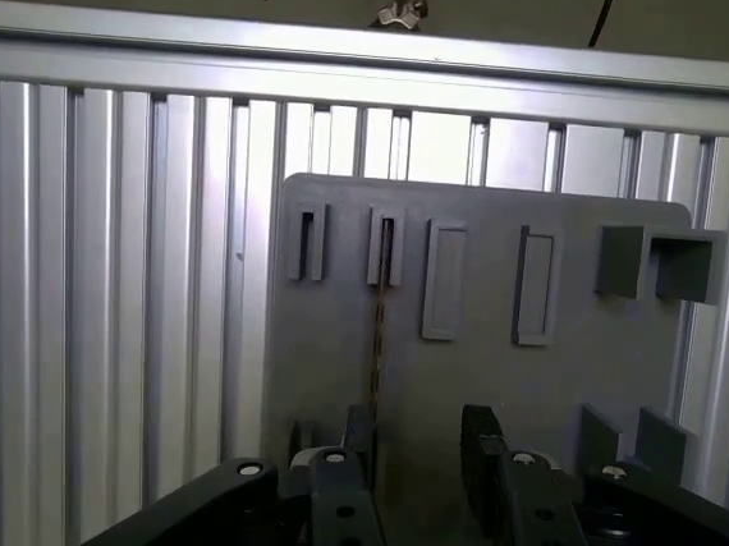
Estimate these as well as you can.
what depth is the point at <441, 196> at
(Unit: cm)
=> 24.5 cm
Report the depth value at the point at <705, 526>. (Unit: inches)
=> 3.4 in
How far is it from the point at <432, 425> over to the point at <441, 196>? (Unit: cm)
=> 11.5 cm
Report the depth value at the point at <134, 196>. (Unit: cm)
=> 25.3 cm
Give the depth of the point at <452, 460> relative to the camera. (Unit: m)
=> 0.257 m
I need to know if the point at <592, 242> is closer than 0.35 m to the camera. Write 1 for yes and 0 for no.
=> 1
